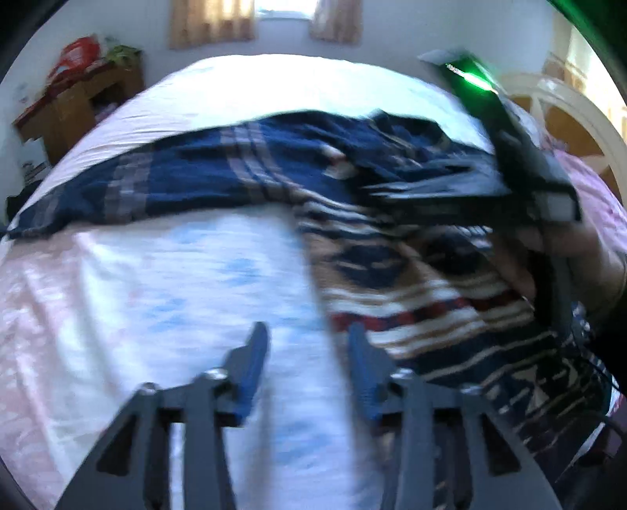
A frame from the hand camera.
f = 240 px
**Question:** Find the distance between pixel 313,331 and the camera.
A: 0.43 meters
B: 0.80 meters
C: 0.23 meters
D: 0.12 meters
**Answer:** D

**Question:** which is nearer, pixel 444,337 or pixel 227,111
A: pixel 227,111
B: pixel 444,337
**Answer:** B

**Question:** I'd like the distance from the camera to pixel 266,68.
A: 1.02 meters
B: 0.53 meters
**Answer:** B

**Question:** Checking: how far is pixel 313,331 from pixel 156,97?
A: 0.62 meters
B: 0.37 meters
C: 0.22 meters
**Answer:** A

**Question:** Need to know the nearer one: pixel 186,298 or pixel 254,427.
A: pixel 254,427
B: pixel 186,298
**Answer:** A

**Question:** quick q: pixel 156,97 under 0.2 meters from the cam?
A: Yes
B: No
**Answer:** B

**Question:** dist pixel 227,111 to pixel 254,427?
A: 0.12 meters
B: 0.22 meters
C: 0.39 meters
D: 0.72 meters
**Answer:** C

